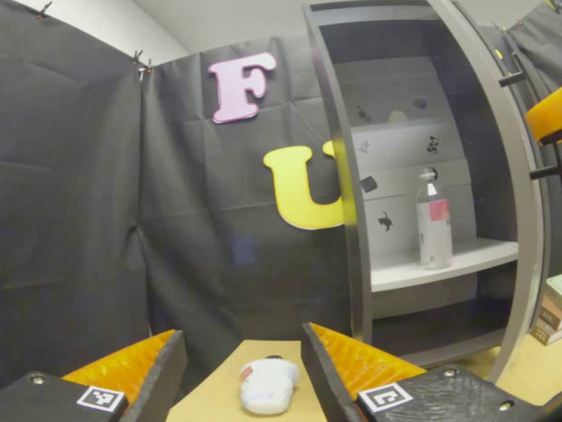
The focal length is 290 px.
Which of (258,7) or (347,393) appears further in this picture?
(258,7)

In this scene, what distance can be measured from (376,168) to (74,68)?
1192 mm

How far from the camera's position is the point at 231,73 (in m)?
1.083

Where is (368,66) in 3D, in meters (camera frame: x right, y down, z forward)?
(0.296, -0.508, 0.763)

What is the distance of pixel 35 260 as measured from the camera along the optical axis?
0.582 m

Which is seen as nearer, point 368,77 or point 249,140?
point 368,77

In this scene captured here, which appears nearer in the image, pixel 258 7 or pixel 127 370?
pixel 127 370

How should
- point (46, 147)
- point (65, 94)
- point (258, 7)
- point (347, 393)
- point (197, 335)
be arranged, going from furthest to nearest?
point (258, 7)
point (197, 335)
point (65, 94)
point (46, 147)
point (347, 393)

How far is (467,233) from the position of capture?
67.9 centimetres

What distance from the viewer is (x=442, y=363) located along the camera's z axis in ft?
1.333

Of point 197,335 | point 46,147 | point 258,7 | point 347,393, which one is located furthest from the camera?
point 258,7

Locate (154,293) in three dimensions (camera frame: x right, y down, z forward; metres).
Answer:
(-0.492, 0.389, 1.017)

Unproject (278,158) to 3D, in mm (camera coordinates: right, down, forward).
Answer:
(-7, -211, 994)

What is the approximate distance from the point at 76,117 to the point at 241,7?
2.221 m

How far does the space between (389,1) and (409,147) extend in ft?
1.469

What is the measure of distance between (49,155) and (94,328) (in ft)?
2.208

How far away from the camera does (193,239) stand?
1.019 metres

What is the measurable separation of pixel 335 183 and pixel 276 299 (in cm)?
50.7

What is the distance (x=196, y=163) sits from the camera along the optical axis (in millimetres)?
1051

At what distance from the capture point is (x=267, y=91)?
1.053m

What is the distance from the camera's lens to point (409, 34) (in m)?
0.542

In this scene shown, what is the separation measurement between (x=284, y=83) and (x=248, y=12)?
1924 millimetres

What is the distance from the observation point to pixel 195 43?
8.449 ft
